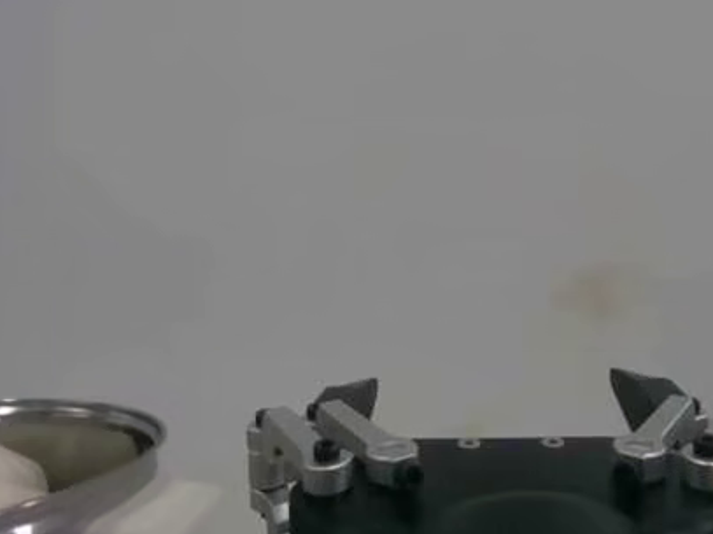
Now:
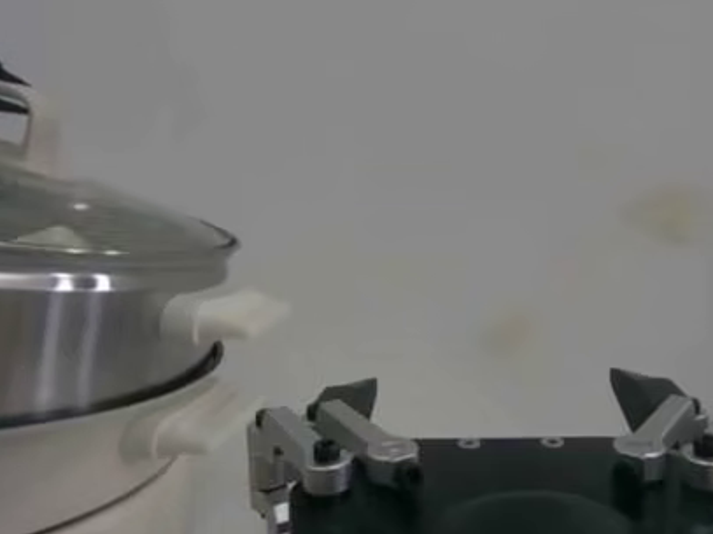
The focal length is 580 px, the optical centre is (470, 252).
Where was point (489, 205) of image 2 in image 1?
[425, 313]
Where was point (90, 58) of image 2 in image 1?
[18, 240]
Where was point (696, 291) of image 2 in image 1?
[636, 359]
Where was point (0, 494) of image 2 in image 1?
out of view
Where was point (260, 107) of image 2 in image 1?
[191, 258]
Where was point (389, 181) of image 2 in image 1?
[326, 307]
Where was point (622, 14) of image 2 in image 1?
[517, 116]
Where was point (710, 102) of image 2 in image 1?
[613, 181]
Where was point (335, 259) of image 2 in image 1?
[285, 392]
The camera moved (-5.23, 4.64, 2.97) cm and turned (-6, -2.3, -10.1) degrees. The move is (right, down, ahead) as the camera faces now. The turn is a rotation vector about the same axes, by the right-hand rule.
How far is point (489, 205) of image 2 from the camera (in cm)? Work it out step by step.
In image 1: (425, 313)
Lens distortion: small
Without the rotation = (425, 313) rotated by (6, 2.3, 10.1) degrees = (444, 246)
Shift in x = 444 - 489 = -45 px
Pixels from centre = 444 - 470 = -26 px
Depth = (focal length * move right - pixels from centre * move ahead) / shift = (580 * (-5.23) - (-26) * 2.97) / (-45) = (-3033.4 - (-77.22)) / (-45) = -2956.18 / (-45) = 65.7 cm
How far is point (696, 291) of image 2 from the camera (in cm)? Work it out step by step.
In image 1: (636, 359)
Lens distortion: small
Without the rotation = (636, 359) rotated by (6, 2.3, 10.1) degrees = (642, 328)
Shift in x = 642 - 696 = -54 px
Pixels from centre = 642 - 470 = 172 px
Depth = (focal length * move right - pixels from centre * move ahead) / shift = (580 * (-5.23) - 172 * 2.97) / (-54) = (-3033.4 - 510.84) / (-54) = -3544.24 / (-54) = 65.6 cm
